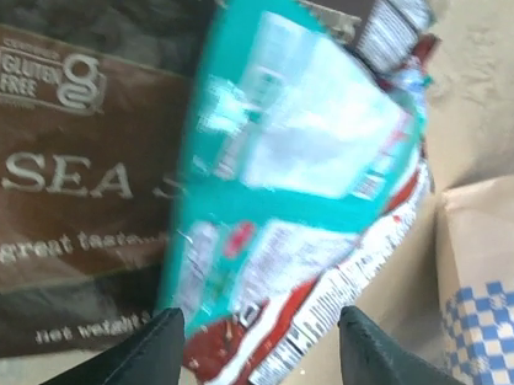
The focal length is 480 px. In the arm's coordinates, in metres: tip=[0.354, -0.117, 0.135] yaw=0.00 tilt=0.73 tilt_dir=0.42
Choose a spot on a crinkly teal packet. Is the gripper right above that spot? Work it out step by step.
Crinkly teal packet: at (294, 170)
Going straight down, the gripper lands at: (179, 246)
Error right in the picture ≈ 0.045 m
Error up in the picture ≈ 0.024 m
Picture right, in the arm's axes = (cos(yaw), sin(yaw)) = (cos(0.00), sin(0.00)) = (1.000, 0.000)
Picture up, in the arm's axes = (-sin(yaw), cos(yaw)) = (0.000, 1.000)
Move = error right × picture right + error up × picture up = 0.045 × (1.000, 0.000) + 0.024 × (0.000, 1.000) = (0.045, 0.024) m
New position = tip + move = (0.354, -0.117) + (0.045, 0.024) = (0.399, -0.093) m
Length of the move = √(0.045² + 0.024²) = 0.051 m
Lined up (within 0.02 m)? 0.051 ≥ 0.02, so no
